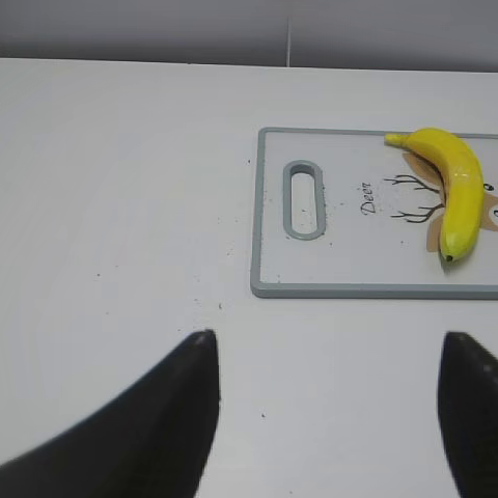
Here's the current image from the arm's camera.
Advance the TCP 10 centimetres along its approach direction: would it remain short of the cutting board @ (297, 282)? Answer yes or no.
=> yes
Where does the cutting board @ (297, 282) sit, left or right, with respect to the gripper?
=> Confirmed: left.
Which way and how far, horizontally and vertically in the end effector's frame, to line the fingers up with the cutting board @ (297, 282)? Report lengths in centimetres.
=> The gripper should go 2.3 centimetres left and 11.5 centimetres down.
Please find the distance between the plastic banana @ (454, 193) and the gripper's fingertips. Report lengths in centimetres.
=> Close to 37.9 centimetres.
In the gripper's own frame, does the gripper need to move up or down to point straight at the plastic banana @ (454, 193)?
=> Shift down.
